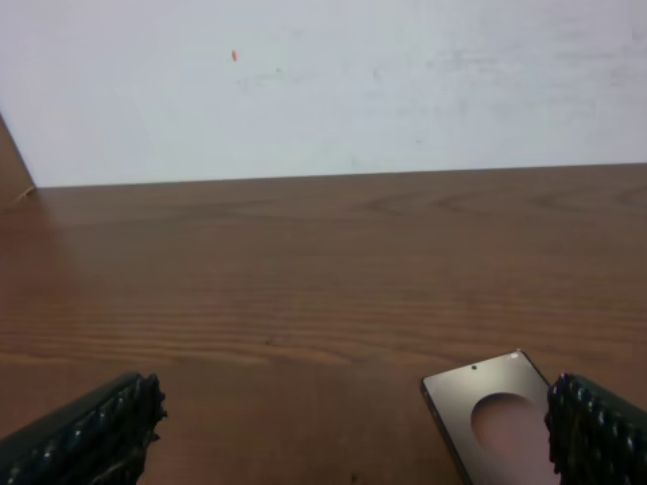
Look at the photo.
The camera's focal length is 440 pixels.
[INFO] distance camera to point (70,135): 64.9cm
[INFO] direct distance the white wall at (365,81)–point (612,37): 29.6cm
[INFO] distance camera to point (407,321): 34.8cm
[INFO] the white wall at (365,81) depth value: 55.5cm
